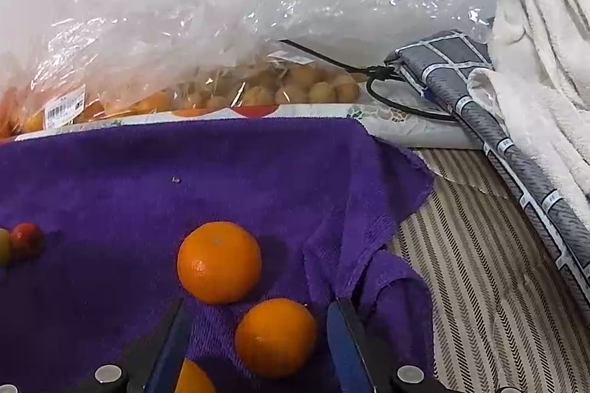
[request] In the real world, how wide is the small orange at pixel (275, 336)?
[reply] Around 3.3 centimeters
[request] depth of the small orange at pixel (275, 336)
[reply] Around 12.8 centimeters
